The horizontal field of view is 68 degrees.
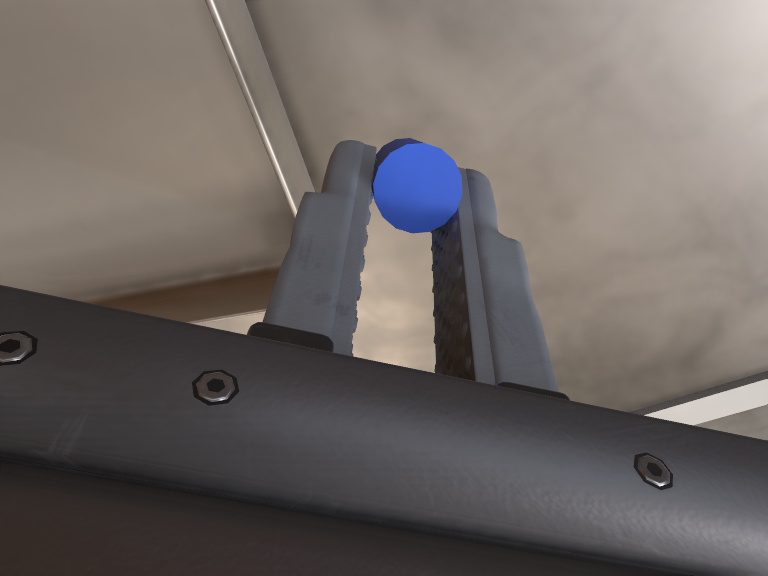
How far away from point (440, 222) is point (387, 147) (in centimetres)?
2.7

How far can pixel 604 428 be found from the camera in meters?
0.07

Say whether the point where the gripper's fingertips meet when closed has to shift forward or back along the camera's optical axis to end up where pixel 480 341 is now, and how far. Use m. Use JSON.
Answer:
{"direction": "back", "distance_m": 0.055}

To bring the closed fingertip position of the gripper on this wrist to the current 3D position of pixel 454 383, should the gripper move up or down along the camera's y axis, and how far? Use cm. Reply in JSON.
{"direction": "down", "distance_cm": 3.8}

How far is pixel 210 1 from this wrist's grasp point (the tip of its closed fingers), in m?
0.09

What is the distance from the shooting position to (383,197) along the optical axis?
126 millimetres

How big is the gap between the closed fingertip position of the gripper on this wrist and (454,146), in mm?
98

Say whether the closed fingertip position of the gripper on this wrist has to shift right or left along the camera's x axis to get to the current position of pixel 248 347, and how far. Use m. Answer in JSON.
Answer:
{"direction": "left", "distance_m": 0.021}

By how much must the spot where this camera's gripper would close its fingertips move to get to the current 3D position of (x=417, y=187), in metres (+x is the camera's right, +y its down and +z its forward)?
(0.002, 0.004, -0.025)

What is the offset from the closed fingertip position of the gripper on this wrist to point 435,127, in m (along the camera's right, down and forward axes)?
(0.016, -0.040, 0.084)

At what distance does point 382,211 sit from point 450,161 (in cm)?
1.9

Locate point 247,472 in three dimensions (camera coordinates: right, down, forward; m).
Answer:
(-0.013, 0.017, 0.053)

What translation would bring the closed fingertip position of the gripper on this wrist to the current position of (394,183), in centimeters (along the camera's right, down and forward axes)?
(-0.3, 0.3, -2.5)

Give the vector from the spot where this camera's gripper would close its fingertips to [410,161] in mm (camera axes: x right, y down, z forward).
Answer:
(0, -1, -26)

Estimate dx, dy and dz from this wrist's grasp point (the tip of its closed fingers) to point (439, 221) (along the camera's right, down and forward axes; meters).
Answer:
(0.007, 0.011, -0.022)

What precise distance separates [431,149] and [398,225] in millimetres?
18

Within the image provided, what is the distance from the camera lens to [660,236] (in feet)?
0.86

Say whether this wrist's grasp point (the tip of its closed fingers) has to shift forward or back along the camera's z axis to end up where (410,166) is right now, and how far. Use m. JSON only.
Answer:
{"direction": "back", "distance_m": 0.026}

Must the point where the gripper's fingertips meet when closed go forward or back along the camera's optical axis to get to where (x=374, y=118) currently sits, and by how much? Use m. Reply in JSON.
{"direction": "forward", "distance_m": 0.083}

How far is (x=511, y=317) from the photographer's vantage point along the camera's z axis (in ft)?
0.33
